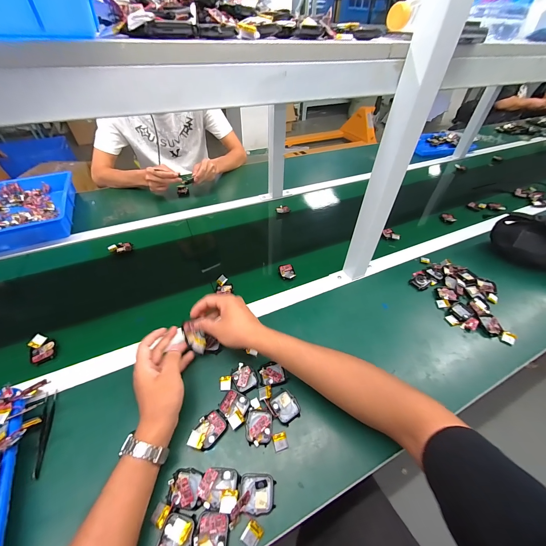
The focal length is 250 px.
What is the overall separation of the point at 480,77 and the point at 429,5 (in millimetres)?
1164

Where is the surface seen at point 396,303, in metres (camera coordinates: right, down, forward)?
(0.264, 0.065, 0.527)

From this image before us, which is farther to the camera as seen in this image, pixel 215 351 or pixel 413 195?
pixel 413 195

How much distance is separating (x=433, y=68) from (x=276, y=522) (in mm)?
602

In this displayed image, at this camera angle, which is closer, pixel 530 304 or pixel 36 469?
pixel 36 469

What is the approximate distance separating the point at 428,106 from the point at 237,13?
280 mm

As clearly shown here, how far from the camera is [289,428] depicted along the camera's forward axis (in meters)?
0.371

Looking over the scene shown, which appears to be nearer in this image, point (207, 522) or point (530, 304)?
point (207, 522)

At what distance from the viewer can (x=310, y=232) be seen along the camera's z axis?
914 mm

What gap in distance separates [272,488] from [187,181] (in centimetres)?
81.9

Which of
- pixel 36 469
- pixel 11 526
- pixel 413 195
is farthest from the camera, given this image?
pixel 413 195

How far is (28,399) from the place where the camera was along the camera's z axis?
14.54 inches

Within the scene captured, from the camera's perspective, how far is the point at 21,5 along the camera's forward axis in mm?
176

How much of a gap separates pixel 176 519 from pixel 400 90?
0.634 meters

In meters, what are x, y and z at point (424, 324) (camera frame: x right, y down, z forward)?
(0.306, 0.104, 0.495)

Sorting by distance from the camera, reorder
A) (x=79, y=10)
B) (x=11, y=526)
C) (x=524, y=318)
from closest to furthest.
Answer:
(x=79, y=10) < (x=11, y=526) < (x=524, y=318)

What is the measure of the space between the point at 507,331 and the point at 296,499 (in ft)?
1.585

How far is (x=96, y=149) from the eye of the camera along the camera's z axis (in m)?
0.865

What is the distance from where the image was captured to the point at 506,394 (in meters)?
0.997

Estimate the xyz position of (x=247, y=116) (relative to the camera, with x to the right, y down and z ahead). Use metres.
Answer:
(-0.257, -1.547, 2.428)

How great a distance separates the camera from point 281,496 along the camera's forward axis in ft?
1.046

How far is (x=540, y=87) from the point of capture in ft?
5.431

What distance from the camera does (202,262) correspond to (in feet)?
4.018
